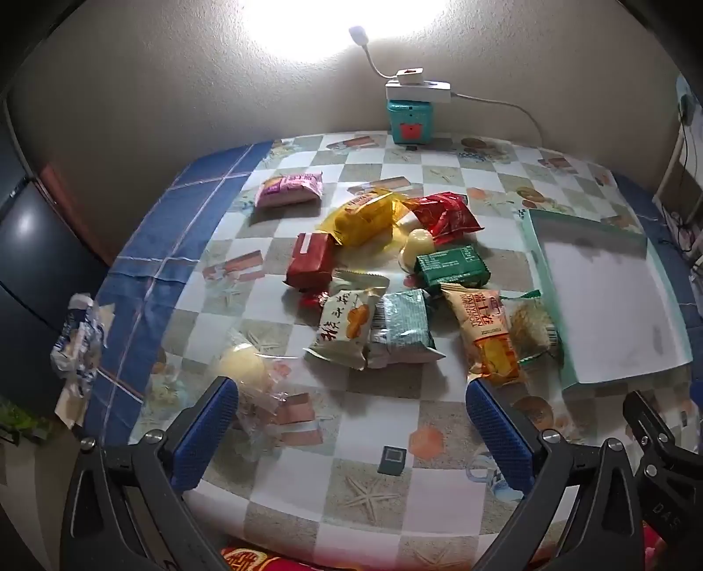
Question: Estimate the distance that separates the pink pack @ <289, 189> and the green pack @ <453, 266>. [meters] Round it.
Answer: 0.24 m.

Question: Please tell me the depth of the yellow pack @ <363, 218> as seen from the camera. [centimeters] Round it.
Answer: 29 cm.

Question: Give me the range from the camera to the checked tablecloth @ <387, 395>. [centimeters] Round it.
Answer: 22 cm.

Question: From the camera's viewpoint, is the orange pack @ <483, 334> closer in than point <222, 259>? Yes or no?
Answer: Yes.

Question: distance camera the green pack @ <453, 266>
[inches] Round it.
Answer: 10 in.

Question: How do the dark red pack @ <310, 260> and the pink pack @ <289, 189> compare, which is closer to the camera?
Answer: The dark red pack.

